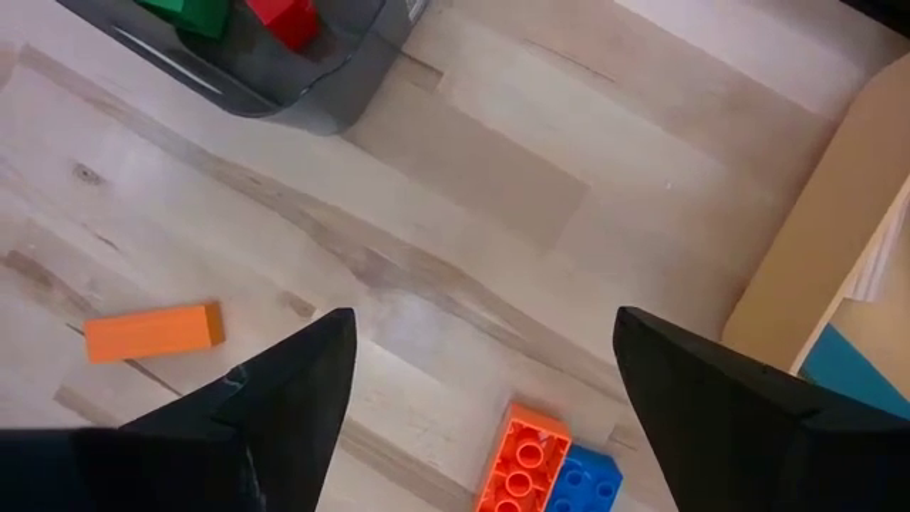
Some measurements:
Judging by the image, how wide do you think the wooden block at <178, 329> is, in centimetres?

2.4 centimetres

